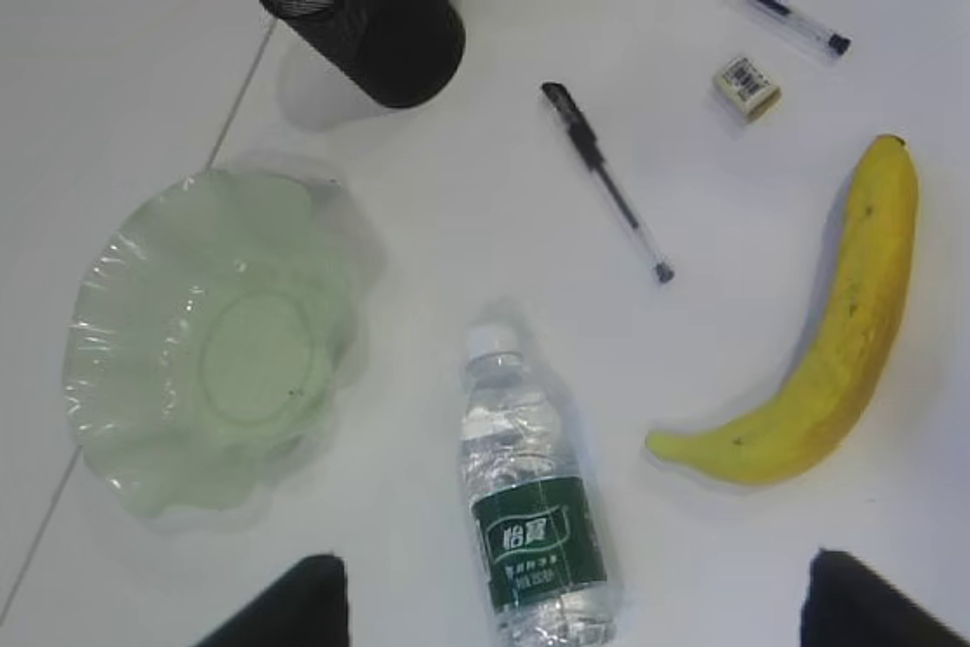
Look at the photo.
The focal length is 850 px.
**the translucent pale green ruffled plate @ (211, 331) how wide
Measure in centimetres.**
Approx. 21.7 cm

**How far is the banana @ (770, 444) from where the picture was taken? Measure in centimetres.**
Approx. 40.5 cm

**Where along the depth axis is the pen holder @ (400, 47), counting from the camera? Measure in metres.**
Approx. 0.513 m

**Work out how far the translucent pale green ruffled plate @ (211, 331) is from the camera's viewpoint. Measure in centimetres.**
Approx. 58.9 cm

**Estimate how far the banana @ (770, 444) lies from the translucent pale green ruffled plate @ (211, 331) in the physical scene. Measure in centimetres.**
Approx. 39.1 cm

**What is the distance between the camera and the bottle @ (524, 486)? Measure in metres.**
Approx. 0.425 m

